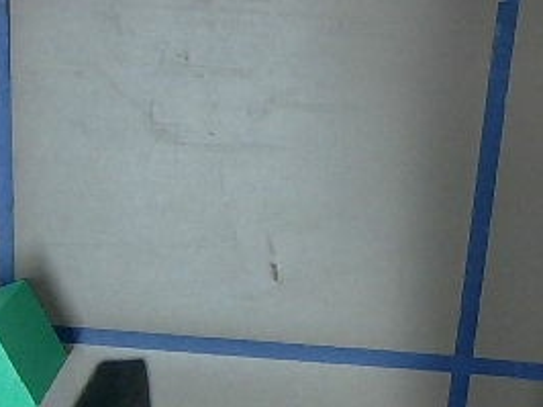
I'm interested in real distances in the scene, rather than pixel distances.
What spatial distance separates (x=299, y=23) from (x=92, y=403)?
342 mm

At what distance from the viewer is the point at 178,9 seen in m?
0.456

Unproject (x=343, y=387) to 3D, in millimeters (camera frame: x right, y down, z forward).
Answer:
(39, 98, 515)

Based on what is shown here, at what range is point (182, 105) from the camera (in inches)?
18.55

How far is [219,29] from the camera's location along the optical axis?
1.500 ft

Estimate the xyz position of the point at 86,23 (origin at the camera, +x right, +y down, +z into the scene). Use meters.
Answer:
(-0.088, -0.086, 0.463)

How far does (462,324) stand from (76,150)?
0.215 m

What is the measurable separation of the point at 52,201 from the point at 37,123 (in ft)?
0.133

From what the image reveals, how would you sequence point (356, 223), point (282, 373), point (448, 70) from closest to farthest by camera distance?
point (448, 70), point (356, 223), point (282, 373)

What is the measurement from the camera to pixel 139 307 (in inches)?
20.06

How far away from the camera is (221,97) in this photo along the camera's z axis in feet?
1.535

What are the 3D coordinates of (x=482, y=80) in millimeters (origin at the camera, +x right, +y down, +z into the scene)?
(102, -59, 452)

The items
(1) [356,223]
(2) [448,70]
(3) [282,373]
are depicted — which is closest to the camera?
(2) [448,70]

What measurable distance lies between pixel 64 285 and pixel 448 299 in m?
0.198

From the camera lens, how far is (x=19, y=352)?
0.470m

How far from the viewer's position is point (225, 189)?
48.3cm

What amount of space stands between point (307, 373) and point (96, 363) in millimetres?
111

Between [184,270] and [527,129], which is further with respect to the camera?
[184,270]

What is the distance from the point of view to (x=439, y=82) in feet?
1.492

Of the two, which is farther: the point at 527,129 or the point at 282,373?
the point at 282,373

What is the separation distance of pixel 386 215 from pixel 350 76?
0.242 feet

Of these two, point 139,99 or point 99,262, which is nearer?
point 139,99

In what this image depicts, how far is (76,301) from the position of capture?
1.680 ft
